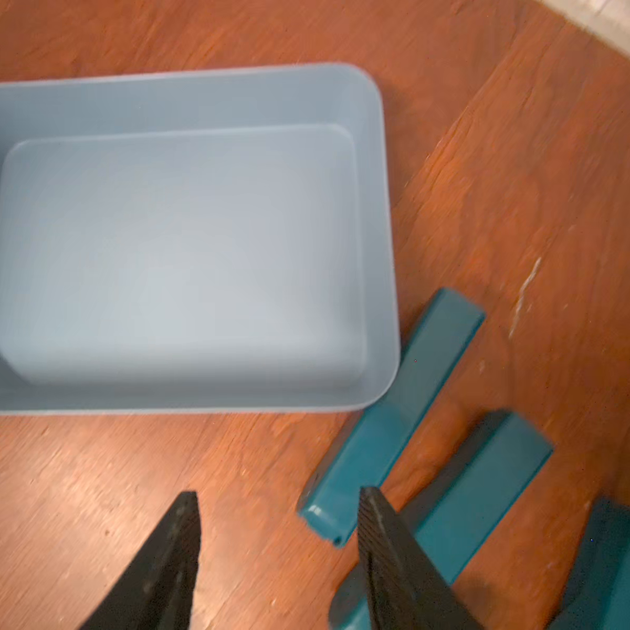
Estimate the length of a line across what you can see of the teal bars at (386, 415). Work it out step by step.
Actual span: about 13.8 cm
Edges: (315, 532), (461, 296)
Span in the image = sqrt((461 - 315)^2 + (532 - 296)^2) = 278 px
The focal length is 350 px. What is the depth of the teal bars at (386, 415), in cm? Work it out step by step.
Depth = focal length * actual span / span in the image = 350 * 13.8 / 278 = 17.4 cm
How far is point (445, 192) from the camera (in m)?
0.24
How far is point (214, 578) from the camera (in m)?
0.21
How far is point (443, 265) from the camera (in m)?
0.23
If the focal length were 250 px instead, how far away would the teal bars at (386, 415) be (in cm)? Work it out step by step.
Depth = focal length * actual span / span in the image = 250 * 13.8 / 278 = 12.4 cm
